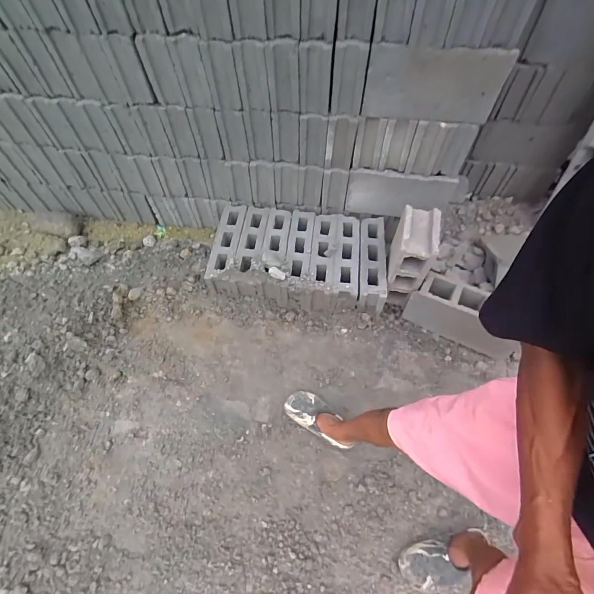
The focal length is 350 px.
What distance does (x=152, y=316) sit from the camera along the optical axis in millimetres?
1465

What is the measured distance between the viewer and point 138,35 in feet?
3.40

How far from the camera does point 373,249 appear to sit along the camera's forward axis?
1.42 m

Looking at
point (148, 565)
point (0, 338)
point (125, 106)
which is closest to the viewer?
point (148, 565)

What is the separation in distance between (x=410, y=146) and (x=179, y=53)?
0.82 meters

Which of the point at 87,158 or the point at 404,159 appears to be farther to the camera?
the point at 87,158

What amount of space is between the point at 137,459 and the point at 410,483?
913mm

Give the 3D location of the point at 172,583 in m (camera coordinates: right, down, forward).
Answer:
(-0.357, 0.824, 0.994)

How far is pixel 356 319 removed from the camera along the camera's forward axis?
1.42 meters

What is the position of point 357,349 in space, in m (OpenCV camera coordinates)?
(0.241, 0.208, 1.381)

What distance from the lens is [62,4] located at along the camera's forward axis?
1.00 m

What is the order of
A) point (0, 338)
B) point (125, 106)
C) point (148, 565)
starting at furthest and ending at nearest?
point (0, 338) > point (125, 106) > point (148, 565)

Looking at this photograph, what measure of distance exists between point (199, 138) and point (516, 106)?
1.36 metres

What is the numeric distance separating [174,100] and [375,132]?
69.8 centimetres

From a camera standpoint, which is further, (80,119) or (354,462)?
(80,119)

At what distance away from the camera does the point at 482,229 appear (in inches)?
69.68

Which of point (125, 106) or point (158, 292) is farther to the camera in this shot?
point (158, 292)

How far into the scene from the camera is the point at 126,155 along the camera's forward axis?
140.8 cm

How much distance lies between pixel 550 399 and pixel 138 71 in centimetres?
137.0

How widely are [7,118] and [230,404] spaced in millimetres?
1400

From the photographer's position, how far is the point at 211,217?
1666 mm

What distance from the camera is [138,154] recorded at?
4.588ft

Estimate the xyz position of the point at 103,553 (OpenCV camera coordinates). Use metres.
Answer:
(-0.575, 0.764, 1.029)
